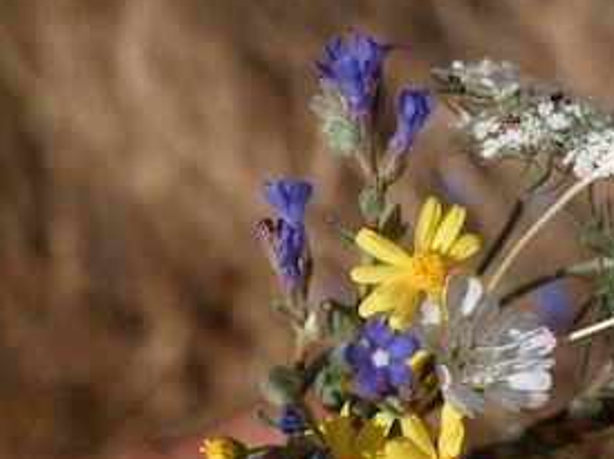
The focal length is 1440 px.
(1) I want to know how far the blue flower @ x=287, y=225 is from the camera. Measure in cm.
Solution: 23.4
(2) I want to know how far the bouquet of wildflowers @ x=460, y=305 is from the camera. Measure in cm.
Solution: 22.6
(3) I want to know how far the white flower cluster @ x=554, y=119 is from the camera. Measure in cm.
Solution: 21.9
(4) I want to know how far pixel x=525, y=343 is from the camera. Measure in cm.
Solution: 22.9
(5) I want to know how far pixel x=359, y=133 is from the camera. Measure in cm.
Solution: 23.5
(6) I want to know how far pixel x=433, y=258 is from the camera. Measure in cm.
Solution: 22.3
